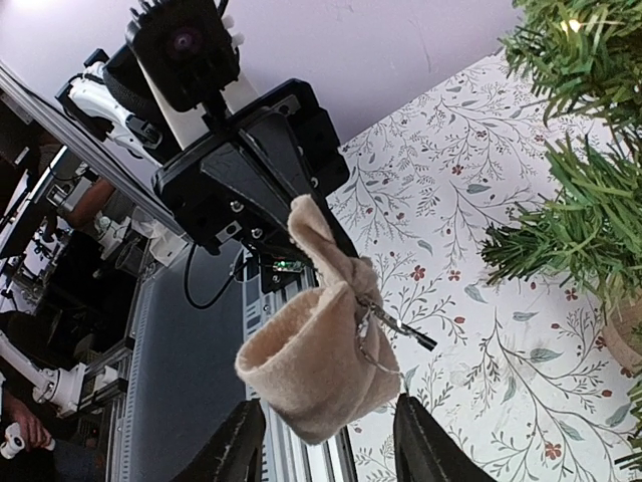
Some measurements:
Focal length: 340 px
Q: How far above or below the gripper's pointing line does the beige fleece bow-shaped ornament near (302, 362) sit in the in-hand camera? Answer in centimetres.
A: 2.0 centimeters up
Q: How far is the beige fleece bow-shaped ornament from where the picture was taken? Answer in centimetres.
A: 8.8 centimeters
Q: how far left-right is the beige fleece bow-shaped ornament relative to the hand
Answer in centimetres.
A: 0.7 centimeters to the left
